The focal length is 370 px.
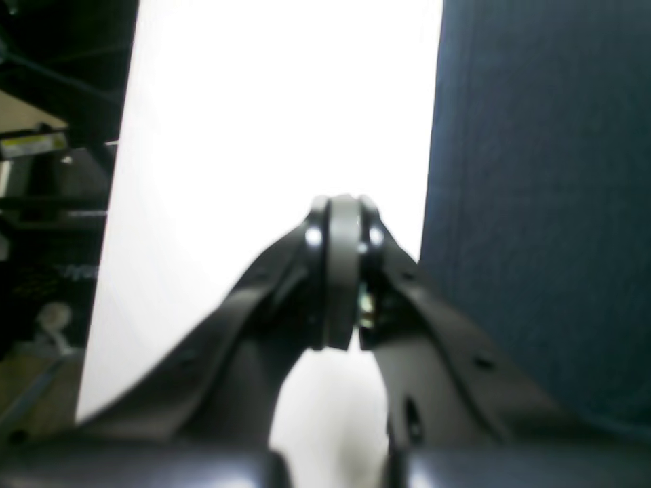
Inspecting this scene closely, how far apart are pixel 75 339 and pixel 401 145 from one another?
90.7 centimetres

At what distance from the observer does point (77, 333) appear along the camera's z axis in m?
0.841

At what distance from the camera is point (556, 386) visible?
172 mm

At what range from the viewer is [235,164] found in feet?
0.888

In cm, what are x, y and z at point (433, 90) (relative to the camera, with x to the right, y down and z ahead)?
(6.6, -9.4, 22.4)

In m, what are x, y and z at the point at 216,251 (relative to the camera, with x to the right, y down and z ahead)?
(-0.076, 0.006, 0.262)

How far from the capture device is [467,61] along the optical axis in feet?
0.718

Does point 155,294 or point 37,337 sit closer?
point 155,294

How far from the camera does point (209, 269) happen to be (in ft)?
0.857

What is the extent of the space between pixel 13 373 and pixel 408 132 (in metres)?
1.448

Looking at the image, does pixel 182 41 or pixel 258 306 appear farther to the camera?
pixel 182 41

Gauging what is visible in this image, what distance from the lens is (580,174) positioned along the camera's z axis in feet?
0.613

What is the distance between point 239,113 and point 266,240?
0.104m

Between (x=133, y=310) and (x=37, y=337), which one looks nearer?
(x=133, y=310)

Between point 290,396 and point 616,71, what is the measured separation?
0.255 meters

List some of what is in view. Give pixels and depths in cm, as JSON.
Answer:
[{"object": "T-shirt", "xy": [595, 203], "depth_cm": 18.2}]

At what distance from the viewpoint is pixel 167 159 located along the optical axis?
0.298 m

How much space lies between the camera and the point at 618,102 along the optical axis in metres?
0.186
